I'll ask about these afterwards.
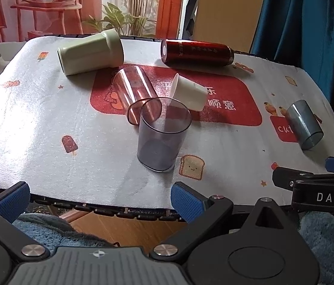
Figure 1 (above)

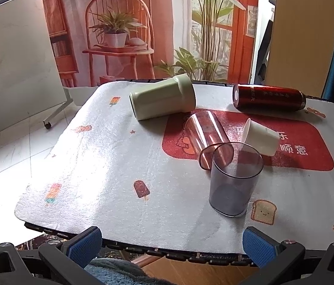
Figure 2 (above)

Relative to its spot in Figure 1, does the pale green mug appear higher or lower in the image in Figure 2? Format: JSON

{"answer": "lower"}

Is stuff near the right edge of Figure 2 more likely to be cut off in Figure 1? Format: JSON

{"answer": "no"}

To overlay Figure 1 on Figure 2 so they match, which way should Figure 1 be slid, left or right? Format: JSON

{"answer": "right"}

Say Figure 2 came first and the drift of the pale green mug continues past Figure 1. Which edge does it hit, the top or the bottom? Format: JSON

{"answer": "the top"}

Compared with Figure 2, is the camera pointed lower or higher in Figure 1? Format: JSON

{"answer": "lower"}

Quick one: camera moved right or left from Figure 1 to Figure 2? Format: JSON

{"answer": "left"}

